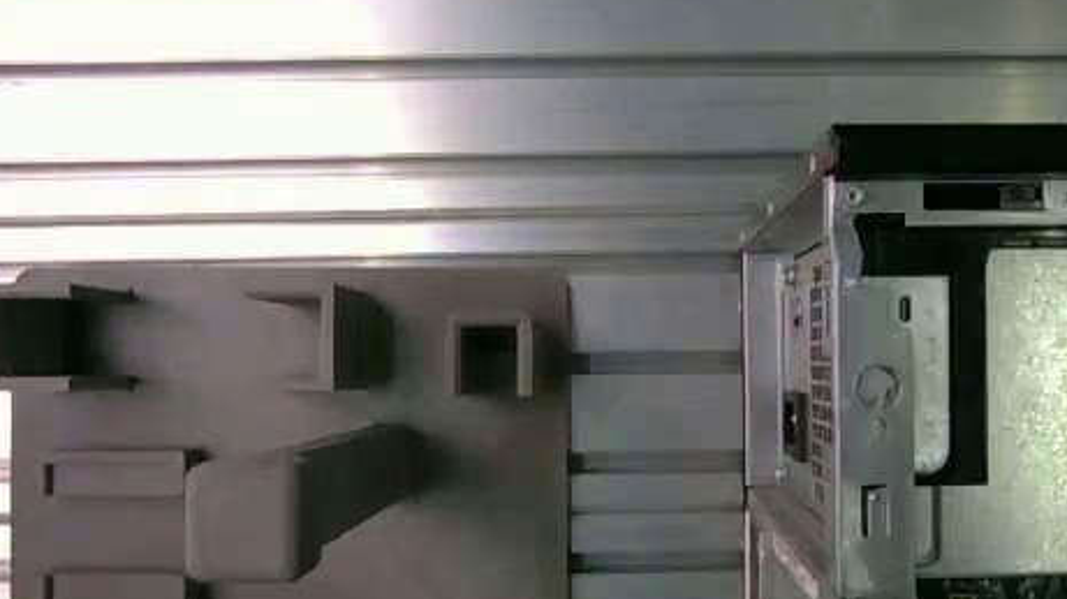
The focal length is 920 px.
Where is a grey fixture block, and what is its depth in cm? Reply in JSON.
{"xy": [262, 512], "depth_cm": 21.9}
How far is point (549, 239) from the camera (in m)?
0.37
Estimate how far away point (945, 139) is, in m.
0.20
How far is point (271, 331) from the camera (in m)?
0.36
